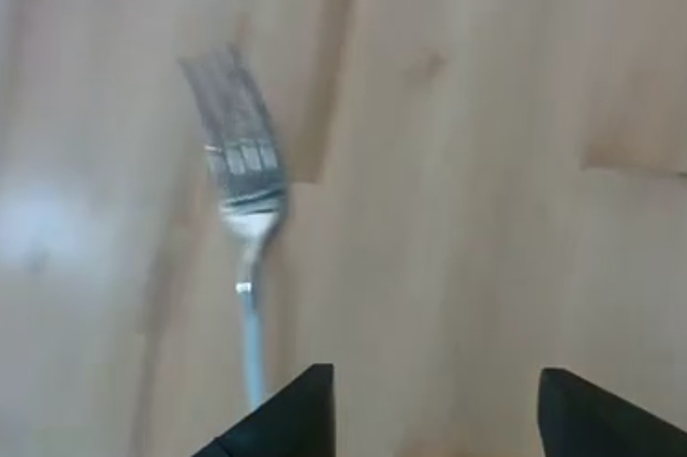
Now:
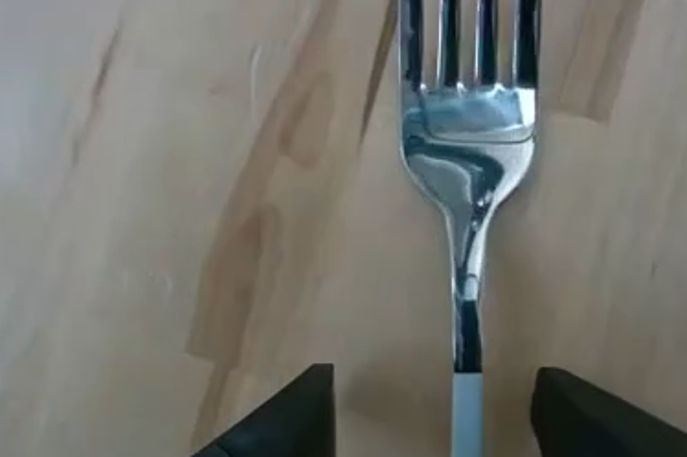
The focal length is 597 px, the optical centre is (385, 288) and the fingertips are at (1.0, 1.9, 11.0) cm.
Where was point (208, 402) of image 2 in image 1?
[146, 359]
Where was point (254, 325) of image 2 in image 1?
[163, 312]
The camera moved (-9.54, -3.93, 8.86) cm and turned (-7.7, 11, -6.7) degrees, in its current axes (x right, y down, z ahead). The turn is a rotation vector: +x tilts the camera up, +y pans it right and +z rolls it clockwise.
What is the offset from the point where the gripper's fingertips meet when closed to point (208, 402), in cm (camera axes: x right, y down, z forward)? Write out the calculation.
Match in image 1: (146, 359)
Lens distortion: small
Corrected for the turn = (146, 359) rotated by (7.7, -11, 6.7) degrees = (-1, 243)
Shift in x = -1 - 208 = -209 px
Pixels from centre = -1 - 385 = -386 px
Depth = (focal length × move right - pixels from centre × move ahead) / shift = (597 × (-9.54) - (-386) × 8.86) / (-209) = (-5695.38 - (-3419.96)) / (-209) = -2275.42 / (-209) = 10.9 cm
Right of the camera = (x - centre x) × depth / focal length = (208 - 385) × 10.9 / 597 = -3.2 cm
Down from the camera = (y - centre y) × depth / focal length = (402 - 288) × 10.9 / 597 = 2.1 cm
From the fingertips = (right, down, depth) - fingertips = (-3.2, 2.1, 10.9) - (1.0, 1.9, 11.0) = (-4.2, 0.2, -0.1) cm
Between the fingers? maybe
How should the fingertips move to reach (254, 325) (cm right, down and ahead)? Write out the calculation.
Match in image 1: (163, 312)
Lens distortion: small
Corrected for the turn = (163, 312) rotated by (7.7, -11, 6.7) degrees = (22, 194)
Shift in x = 22 - 254 = -232 px
Pixels from centre = 22 - 385 = -363 px
Depth = (focal length × move right - pixels from centre × move ahead) / shift = (597 × (-9.54) - (-363) × 8.86) / (-232) = (-5695.38 - (-3216.18)) / (-232) = -2479.2 / (-232) = 10.7 cm
Right of the camera = (x - centre x) × depth / focal length = (254 - 385) × 10.7 / 597 = -2.3 cm
Down from the camera = (y - centre y) × depth / focal length = (325 - 288) × 10.7 / 597 = 0.7 cm
From the fingertips = (right, down, depth) - fingertips = (-2.3, 0.7, 10.7) - (1.0, 1.9, 11.0) = (-3.3, -1.2, -0.3) cm
Between the fingers? maybe
